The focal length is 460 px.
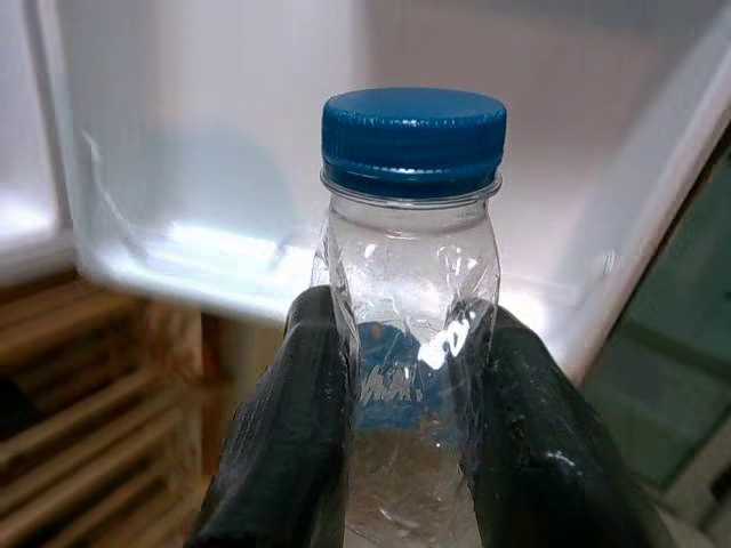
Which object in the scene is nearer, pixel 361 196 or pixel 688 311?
pixel 361 196

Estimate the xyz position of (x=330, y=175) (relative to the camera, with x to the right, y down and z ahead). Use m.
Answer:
(-0.006, -0.015, 0.074)

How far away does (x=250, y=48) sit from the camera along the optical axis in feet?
0.831

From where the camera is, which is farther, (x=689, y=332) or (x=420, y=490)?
(x=689, y=332)

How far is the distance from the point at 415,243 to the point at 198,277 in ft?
0.809

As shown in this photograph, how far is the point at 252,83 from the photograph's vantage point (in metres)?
0.262

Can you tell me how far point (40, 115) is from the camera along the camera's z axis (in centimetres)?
27.9

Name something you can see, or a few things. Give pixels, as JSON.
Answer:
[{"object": "water bottle", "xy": [410, 331]}]

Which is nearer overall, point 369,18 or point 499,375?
point 499,375

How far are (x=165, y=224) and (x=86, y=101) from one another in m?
0.083

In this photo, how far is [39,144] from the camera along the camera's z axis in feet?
0.967

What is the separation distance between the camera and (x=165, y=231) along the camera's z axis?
30.5 centimetres

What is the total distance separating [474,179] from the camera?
0.070 meters

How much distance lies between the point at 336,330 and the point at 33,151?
1.052 ft

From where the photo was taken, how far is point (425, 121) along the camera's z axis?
64 millimetres

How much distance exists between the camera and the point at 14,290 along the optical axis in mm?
347

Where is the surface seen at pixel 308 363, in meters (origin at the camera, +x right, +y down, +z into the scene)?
(-0.009, 0.014, 0.069)

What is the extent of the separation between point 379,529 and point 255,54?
244mm
